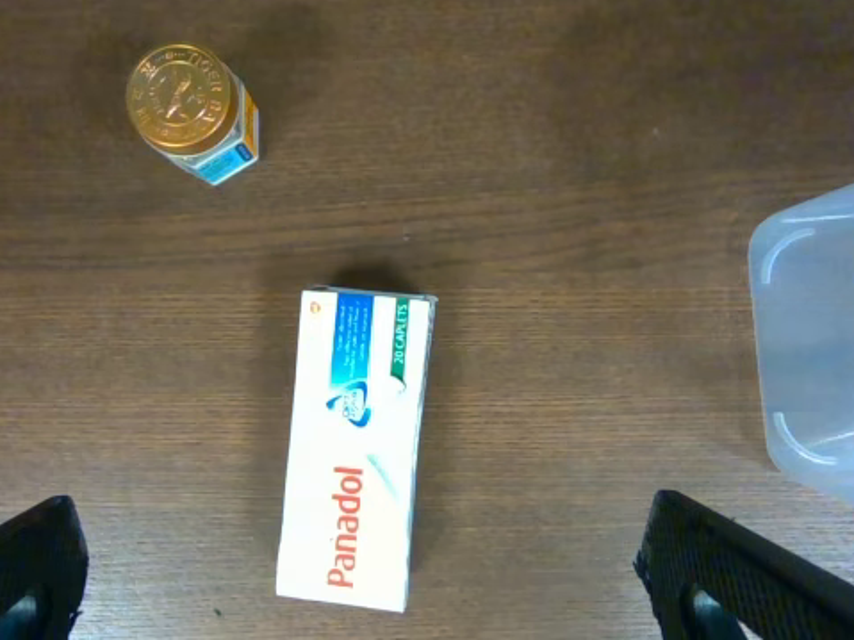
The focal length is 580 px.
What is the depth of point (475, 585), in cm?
24.8
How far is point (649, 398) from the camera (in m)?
0.247
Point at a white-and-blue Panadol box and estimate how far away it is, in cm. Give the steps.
Pixel: (357, 450)
Opposite edges: (339, 602), (369, 292)
Apparent span = √((369 - 339)² + (602 - 292)²) = 311 px
Physical span ≈ 12.0 cm
Depth = focal length · physical span / apparent span = 580 · 12.0 / 311 = 22.4 cm
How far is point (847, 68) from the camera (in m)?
0.248
